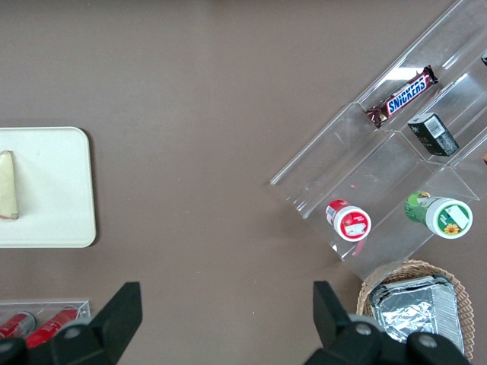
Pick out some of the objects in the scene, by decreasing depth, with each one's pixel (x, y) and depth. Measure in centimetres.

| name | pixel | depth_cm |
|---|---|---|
| chocolate bar | [374, 117] | 54.3 |
| black box | [428, 127] | 46.2 |
| red white container | [352, 223] | 41.7 |

